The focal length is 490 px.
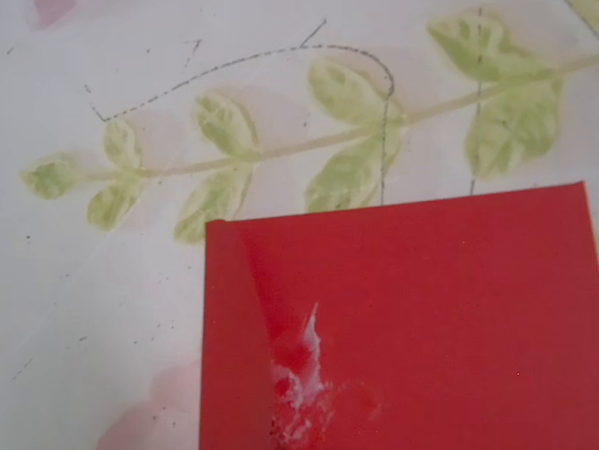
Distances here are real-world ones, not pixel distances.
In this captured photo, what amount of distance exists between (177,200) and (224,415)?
68 millimetres

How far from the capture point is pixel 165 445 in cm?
14.4

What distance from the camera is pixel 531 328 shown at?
132 millimetres

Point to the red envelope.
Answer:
[443,424]

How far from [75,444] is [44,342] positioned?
0.04 metres

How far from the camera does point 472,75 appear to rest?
0.16 m

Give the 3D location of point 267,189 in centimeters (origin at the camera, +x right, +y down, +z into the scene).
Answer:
(-1.1, -1.1, 16.1)

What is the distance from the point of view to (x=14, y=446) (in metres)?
0.15

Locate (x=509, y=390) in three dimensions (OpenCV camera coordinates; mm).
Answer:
(53, 39, 129)

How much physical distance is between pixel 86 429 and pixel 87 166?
0.09 m

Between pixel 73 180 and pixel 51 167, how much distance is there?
1.2 centimetres

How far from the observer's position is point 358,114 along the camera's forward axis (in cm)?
16.2

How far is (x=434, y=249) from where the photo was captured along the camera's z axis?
5.66 inches

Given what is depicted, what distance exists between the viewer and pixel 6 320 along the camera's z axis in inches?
6.62

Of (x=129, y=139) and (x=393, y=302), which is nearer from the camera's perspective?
(x=393, y=302)

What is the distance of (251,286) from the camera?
0.498 feet

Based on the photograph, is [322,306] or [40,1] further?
[40,1]

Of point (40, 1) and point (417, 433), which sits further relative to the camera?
point (40, 1)
